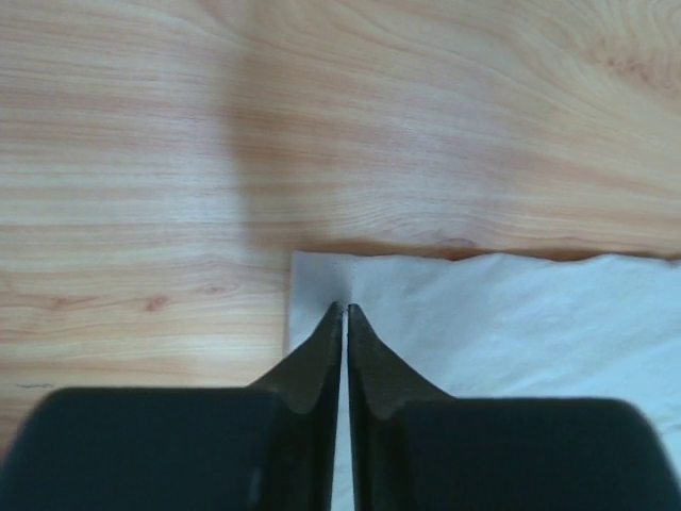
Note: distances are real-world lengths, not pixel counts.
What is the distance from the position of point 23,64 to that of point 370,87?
91mm

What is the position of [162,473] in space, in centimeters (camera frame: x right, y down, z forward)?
(-1.3, 1.5, 2.9)

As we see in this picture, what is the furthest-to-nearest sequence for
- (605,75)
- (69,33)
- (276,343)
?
(276,343)
(605,75)
(69,33)

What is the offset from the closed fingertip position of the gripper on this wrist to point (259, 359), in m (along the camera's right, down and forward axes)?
(-0.036, 0.021, 0.023)

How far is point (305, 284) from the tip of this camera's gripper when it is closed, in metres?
0.02

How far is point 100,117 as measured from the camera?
11.5cm

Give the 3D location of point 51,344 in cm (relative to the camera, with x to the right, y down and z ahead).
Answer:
(-11.1, 3.2, 15.4)

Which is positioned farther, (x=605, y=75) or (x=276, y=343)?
(x=276, y=343)

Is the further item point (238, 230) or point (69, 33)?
point (238, 230)

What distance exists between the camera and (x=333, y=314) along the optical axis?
0.13 meters

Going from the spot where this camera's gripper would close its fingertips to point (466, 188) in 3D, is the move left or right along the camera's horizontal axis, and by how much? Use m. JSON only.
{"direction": "right", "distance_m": 0.042}

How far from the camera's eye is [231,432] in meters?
0.03

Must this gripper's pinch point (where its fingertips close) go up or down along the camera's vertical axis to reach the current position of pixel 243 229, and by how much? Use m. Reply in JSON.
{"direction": "up", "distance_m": 0.030}

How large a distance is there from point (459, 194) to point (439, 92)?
1.39 inches

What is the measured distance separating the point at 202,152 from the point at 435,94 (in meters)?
0.07

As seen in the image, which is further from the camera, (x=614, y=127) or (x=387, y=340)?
(x=387, y=340)

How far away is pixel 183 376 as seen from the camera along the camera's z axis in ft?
0.56

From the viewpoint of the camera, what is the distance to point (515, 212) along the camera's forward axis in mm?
150

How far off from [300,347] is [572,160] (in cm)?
11.2

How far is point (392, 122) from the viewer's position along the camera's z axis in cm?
12.7

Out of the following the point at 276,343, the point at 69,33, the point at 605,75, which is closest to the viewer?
the point at 69,33

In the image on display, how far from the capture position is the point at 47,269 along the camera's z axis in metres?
0.14

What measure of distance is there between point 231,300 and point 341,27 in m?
0.10

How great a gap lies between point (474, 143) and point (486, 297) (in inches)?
2.57

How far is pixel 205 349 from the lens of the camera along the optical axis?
0.542 ft

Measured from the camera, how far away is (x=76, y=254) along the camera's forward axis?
13.6 centimetres

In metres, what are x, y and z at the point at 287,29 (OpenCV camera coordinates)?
(-0.016, -0.061, 0.110)
